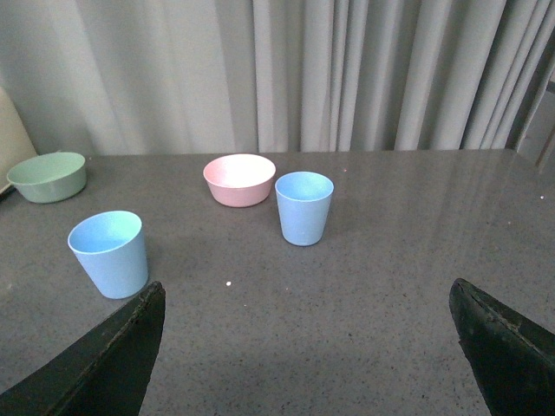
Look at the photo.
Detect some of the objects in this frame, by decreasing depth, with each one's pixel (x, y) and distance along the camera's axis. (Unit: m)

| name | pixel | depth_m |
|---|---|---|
| white curtain | [83, 76] | 0.639 |
| light green bowl | [55, 177] | 0.628 |
| pink bowl | [233, 180] | 0.623 |
| light blue cup | [303, 198] | 0.495 |
| light blue cup | [109, 246] | 0.412 |

